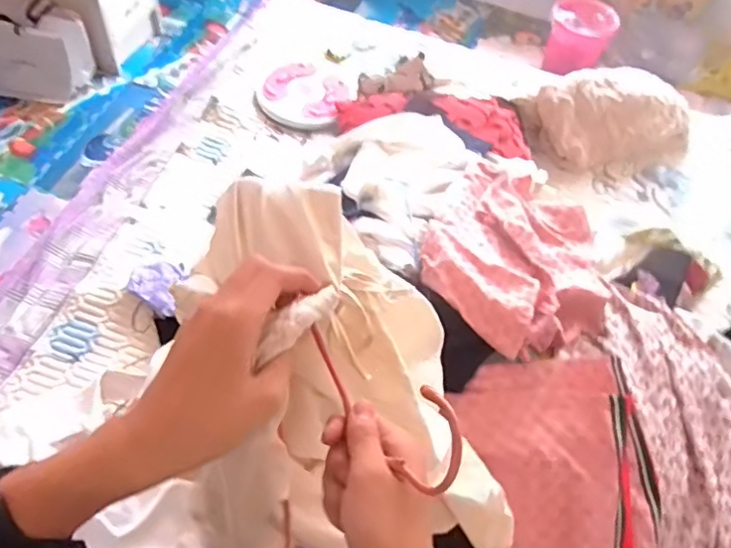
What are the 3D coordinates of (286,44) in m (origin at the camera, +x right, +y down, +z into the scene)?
(-0.213, -0.619, 1.593)

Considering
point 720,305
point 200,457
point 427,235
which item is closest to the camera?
point 200,457

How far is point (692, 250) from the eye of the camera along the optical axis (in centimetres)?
135.3

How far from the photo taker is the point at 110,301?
1.154 meters

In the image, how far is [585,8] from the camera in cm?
221.1

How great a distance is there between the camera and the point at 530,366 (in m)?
0.923

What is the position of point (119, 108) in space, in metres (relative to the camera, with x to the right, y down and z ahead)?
(-0.830, -0.558, 1.997)

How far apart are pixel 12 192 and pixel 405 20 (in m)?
1.720

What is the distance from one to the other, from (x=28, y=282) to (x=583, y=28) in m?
2.013

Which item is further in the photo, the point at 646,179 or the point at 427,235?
the point at 646,179

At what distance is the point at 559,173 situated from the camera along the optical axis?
151.1cm

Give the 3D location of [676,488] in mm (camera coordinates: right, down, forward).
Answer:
(488, 337, 927)

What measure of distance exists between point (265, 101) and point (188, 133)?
0.697 feet

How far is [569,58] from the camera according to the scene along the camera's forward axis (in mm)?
2216

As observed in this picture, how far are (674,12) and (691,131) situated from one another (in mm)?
1123

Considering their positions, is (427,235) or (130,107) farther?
(130,107)

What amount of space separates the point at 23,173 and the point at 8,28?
1.558ft

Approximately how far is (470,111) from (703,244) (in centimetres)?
62.4

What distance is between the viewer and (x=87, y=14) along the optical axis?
199.3 cm

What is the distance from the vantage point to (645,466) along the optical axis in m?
0.894

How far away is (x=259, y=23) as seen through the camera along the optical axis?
5.318 feet

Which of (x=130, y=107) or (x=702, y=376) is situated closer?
(x=702, y=376)

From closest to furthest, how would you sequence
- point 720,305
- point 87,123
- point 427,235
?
point 427,235
point 720,305
point 87,123
